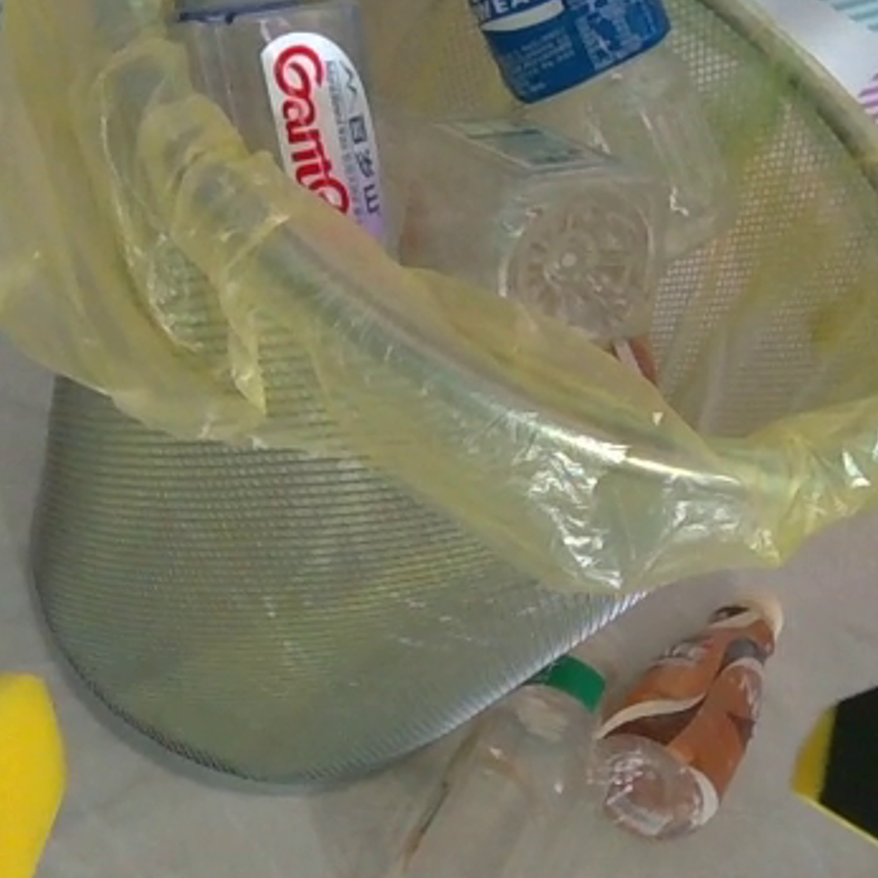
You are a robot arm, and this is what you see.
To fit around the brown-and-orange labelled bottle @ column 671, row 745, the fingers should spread 6 cm.
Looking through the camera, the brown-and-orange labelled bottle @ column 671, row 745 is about 42 cm away.
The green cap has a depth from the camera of 44 cm.
